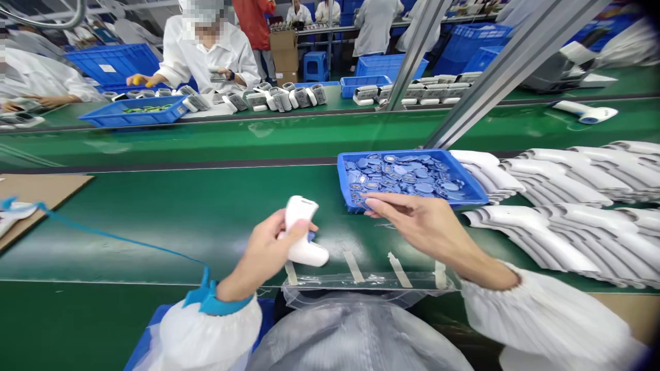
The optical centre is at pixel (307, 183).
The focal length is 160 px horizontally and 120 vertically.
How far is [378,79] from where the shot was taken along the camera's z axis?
0.742 m

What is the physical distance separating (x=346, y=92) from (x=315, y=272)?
2.842 feet

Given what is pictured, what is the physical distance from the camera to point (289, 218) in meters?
0.235

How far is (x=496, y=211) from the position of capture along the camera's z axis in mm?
288

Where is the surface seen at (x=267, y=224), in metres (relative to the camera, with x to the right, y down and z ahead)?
(-0.057, 0.077, 0.227)

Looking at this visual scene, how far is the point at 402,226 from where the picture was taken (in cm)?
19.3

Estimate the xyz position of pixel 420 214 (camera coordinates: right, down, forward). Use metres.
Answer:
(0.130, 0.048, 0.185)

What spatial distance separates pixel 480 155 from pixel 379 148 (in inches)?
26.27

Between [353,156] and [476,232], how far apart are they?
1.055 feet

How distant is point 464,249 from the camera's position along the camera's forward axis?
0.157 metres

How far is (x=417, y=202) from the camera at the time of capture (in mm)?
190

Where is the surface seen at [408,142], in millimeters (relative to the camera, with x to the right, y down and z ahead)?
(604, -324, 961)

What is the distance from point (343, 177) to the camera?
33.7cm

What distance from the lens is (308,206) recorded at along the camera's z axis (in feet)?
0.766

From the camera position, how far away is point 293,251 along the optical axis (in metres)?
0.252
